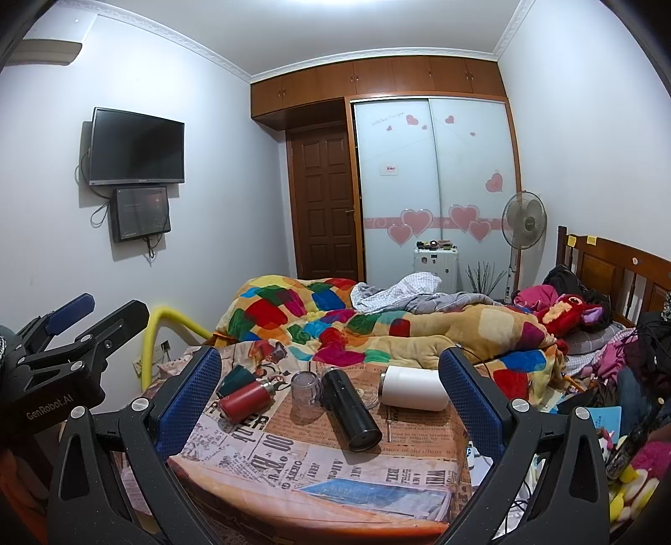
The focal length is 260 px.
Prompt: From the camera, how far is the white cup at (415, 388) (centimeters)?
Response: Approximately 43.5 centimeters

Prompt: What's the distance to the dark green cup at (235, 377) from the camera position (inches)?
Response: Approximately 21.0 inches

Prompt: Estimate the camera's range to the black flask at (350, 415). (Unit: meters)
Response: Approximately 0.408 meters

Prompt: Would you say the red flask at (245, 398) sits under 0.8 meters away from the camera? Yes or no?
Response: Yes

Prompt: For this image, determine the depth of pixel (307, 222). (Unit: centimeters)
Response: Approximately 309.2 centimeters

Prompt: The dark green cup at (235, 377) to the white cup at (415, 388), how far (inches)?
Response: Approximately 15.2 inches

